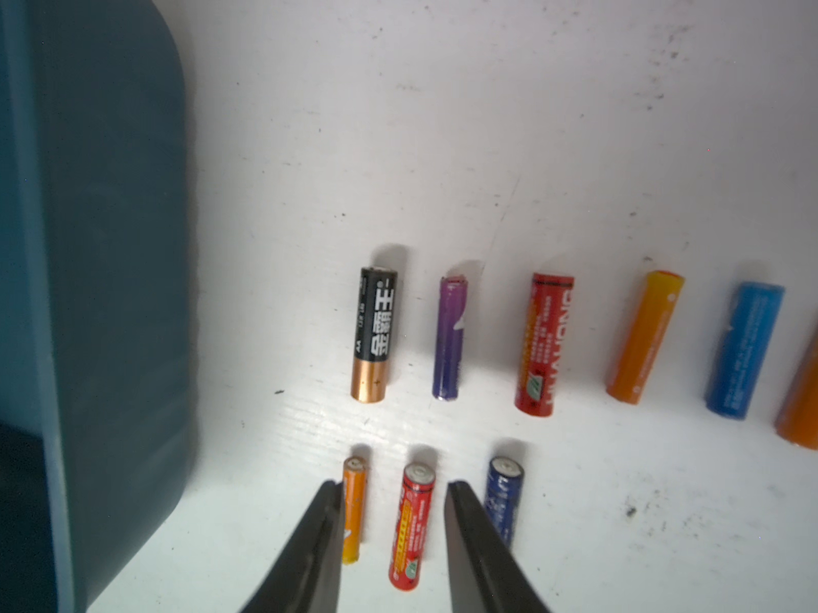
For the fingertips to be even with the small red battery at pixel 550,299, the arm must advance 4 cm.
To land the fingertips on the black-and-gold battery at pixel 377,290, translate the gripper 0 cm left, 4 cm up and 5 cm forward.
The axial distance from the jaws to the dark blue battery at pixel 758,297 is 4 cm.
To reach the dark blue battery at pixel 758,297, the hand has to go right.
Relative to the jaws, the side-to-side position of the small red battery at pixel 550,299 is 5 cm right.
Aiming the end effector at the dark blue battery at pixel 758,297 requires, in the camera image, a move up.
